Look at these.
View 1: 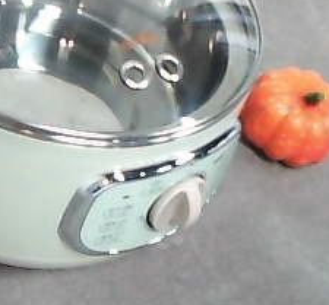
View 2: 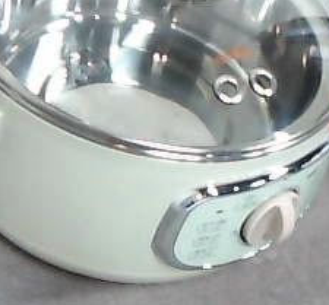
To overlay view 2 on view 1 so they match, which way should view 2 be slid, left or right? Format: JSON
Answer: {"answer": "left"}
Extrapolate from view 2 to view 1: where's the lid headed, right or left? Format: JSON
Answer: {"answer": "left"}
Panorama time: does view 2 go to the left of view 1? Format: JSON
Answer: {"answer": "yes"}
